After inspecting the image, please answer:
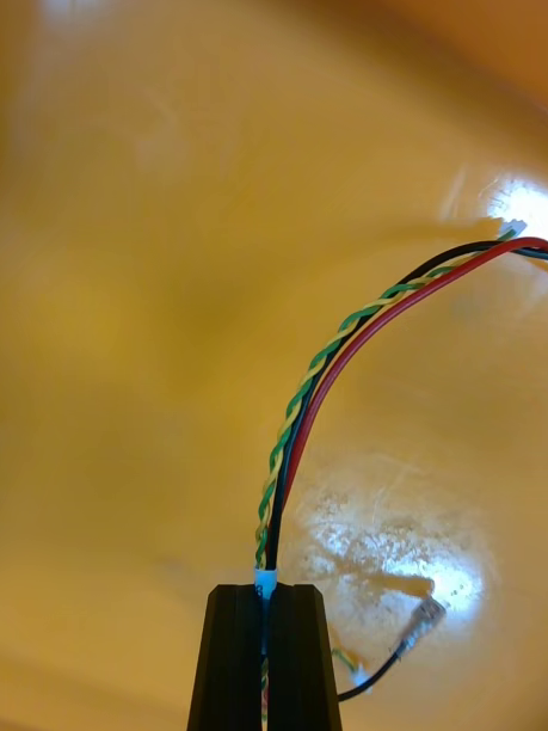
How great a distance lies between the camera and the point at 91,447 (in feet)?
0.450

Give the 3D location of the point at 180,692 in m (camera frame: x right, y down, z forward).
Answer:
(-0.036, 0.127, 0.179)

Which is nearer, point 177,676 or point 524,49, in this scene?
point 524,49

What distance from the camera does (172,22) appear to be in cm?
9.8

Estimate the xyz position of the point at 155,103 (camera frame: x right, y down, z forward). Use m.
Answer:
(-0.026, -0.058, 0.103)

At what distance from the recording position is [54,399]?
13.1 centimetres

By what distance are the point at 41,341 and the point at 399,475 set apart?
0.357ft

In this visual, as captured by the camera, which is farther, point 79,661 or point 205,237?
point 79,661

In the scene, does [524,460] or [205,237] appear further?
[524,460]

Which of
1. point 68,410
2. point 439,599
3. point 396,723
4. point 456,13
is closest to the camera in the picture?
point 456,13

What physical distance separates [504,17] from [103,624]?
208 mm

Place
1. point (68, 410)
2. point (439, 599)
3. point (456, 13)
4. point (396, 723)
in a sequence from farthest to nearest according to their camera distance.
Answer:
point (396, 723) > point (439, 599) > point (68, 410) > point (456, 13)

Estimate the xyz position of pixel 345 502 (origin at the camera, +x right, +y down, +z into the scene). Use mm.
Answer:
(22, 42, 146)

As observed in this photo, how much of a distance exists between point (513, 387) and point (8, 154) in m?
0.141

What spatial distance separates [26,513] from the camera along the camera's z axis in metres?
0.146

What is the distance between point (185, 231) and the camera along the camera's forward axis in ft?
0.374

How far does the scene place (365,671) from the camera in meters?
0.176

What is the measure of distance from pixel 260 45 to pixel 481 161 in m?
0.056

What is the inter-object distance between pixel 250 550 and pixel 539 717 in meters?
0.144

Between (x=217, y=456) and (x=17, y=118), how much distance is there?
9.8 centimetres

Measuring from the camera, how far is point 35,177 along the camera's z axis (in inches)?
4.28

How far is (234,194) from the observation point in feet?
0.364

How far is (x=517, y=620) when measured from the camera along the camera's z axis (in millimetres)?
167
